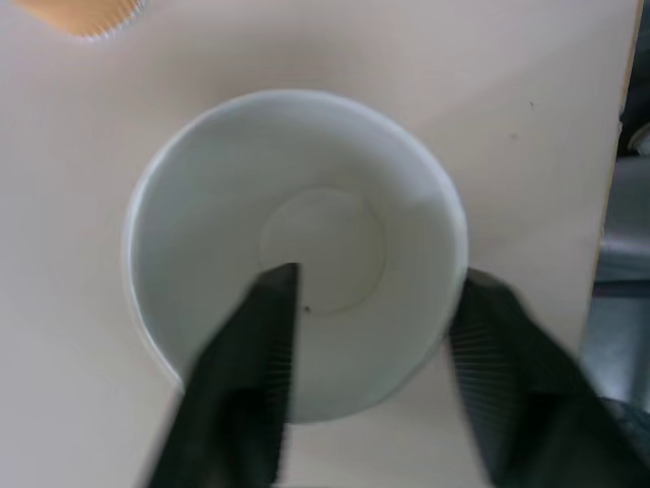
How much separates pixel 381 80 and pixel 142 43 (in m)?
0.11

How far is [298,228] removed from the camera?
15.7cm

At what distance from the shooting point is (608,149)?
168 millimetres

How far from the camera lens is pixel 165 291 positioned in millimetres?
90

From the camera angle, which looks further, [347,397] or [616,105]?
[616,105]

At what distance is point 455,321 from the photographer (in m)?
0.09

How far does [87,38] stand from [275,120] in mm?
150

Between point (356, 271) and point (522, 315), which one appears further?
point (356, 271)

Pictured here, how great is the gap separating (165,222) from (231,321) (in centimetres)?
3.0

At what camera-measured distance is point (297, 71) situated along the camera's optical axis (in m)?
0.18

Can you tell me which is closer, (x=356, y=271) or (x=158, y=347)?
(x=158, y=347)

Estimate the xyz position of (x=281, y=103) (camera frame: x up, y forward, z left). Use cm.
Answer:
(2.9, 8.2, 0.9)

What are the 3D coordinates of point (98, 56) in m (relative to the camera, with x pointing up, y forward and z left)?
(0.089, 0.184, 0.106)

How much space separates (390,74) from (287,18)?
54mm

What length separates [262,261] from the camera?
0.515 feet

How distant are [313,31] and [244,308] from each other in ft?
0.49

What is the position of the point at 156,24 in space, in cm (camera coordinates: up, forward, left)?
(10.3, 18.4, 7.8)

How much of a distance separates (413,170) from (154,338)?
0.212 ft

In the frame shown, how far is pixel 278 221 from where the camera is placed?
157 mm

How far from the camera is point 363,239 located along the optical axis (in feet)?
0.51

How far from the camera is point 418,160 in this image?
3.19 inches
